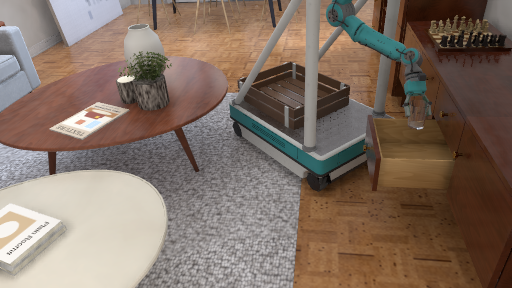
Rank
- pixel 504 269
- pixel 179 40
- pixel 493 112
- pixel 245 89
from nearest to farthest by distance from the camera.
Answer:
pixel 504 269
pixel 493 112
pixel 245 89
pixel 179 40

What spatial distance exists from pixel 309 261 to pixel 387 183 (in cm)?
45.5

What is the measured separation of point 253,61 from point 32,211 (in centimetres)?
254.6

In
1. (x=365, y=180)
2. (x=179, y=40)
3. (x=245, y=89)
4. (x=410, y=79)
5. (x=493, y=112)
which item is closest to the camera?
(x=493, y=112)

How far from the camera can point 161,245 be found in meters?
1.260

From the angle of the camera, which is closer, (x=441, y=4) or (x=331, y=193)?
(x=331, y=193)

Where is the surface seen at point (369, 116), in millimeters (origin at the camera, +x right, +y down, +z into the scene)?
(513, -124, 1736)

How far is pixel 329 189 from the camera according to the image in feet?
6.506

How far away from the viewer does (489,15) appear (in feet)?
7.226

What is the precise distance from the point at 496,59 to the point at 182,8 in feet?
15.167

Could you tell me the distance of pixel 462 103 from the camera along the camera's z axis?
1.397m

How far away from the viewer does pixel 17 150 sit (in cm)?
248.8

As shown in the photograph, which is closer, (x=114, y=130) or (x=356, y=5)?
(x=114, y=130)

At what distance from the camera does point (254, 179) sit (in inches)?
81.90

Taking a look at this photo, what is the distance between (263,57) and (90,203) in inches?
40.52

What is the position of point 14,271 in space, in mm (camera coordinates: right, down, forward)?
(-746, 394, 1187)

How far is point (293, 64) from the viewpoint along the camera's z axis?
2.490m

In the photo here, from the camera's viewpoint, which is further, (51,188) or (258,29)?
(258,29)

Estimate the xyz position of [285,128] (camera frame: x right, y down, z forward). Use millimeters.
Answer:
(157, -83, 2051)

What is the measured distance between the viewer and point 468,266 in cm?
153.6

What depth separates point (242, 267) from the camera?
62.69 inches

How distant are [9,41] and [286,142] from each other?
2.098 metres

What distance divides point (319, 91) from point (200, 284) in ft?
4.452
